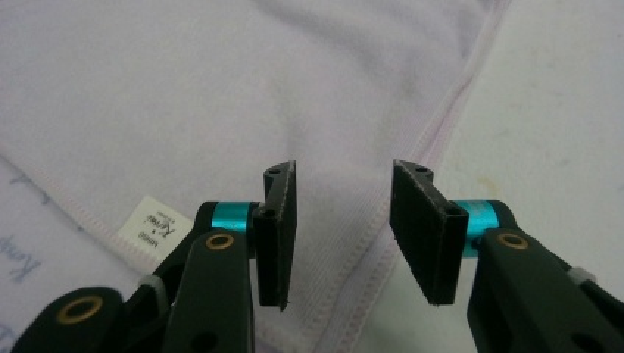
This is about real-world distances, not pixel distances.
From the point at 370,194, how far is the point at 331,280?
40 mm

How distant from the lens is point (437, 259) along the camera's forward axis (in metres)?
0.07

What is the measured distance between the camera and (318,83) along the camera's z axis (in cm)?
18.1

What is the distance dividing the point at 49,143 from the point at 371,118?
16.9 cm

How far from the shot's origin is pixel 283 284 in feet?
0.25

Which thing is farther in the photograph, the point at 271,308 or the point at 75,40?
the point at 75,40

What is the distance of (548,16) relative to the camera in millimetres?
205

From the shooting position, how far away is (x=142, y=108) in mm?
179

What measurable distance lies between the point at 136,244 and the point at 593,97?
22.6 cm

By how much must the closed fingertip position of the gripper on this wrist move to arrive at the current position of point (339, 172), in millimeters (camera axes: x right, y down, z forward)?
(3, -8, 31)

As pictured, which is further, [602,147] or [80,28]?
[80,28]

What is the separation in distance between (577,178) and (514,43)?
0.328 feet

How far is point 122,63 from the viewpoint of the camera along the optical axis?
206 millimetres

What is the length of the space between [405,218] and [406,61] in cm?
13.0

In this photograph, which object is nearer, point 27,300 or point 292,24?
point 27,300

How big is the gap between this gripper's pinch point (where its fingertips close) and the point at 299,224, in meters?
0.03

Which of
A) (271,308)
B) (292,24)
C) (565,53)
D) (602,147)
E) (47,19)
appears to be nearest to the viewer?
(271,308)

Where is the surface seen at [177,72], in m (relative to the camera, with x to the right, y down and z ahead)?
(-0.083, -0.064, 0.196)

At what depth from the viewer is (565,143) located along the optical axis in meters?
0.14

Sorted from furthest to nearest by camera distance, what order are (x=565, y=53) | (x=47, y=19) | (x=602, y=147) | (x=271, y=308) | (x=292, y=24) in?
(x=47, y=19) > (x=292, y=24) > (x=565, y=53) > (x=602, y=147) > (x=271, y=308)

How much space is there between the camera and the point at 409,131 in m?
0.15

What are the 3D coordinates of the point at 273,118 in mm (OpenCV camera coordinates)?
(-20, -30, 167)

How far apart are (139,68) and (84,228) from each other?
11.3cm

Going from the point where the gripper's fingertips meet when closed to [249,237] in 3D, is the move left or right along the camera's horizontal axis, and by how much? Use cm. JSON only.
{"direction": "left", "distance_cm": 2.4}

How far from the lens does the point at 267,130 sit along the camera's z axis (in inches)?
6.36

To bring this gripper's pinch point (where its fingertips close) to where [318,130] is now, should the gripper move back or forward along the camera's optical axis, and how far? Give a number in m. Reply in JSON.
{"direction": "forward", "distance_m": 0.047}

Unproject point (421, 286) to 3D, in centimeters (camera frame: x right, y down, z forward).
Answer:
(2.7, 2.7, 7.9)
